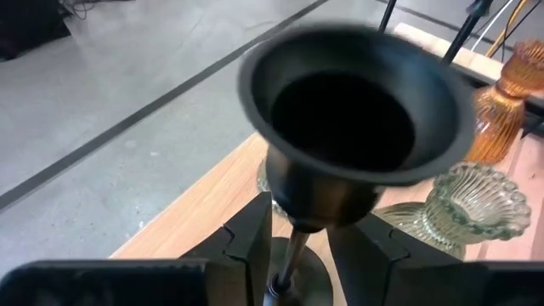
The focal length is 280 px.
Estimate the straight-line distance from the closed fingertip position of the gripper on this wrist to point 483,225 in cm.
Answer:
7.7

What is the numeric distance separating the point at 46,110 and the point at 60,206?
65.1 centimetres

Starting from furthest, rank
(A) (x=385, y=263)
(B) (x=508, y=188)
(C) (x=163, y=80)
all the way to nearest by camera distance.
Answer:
(C) (x=163, y=80) → (B) (x=508, y=188) → (A) (x=385, y=263)

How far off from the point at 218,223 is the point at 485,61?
66.2cm

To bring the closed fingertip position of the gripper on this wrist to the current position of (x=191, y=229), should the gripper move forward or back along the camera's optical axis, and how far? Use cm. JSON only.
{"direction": "forward", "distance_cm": 8.4}

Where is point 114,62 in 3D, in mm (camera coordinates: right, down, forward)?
(-1036, -603, 1769)

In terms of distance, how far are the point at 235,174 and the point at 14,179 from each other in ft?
5.140

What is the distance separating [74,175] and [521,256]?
5.158ft

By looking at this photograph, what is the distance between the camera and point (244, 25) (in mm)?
2082

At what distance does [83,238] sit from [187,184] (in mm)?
460

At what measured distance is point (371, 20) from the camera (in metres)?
2.222

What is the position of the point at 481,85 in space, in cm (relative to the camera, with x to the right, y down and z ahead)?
(38.8, -13.1, 51.0)

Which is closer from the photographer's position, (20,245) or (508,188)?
(508,188)

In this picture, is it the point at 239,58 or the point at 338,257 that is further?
the point at 239,58

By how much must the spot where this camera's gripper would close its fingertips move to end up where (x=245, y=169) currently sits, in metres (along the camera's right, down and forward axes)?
(-0.034, -0.008, 0.115)

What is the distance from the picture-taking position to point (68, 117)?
1.489 m

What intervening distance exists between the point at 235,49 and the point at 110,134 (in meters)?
0.980

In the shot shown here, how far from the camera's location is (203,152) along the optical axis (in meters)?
1.402

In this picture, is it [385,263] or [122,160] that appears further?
[122,160]

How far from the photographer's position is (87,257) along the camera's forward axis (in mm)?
1080

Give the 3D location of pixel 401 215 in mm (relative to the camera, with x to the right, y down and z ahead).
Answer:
(76, 36, 163)

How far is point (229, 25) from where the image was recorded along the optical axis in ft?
6.824

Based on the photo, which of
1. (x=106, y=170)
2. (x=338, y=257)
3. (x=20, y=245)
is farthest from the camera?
(x=106, y=170)

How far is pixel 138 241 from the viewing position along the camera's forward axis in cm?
18.6

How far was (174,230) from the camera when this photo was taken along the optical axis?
0.192 meters

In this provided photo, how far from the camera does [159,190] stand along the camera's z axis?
1.265 m

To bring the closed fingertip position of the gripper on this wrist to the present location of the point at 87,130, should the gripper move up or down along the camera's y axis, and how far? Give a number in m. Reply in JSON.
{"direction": "up", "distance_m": 0.152}
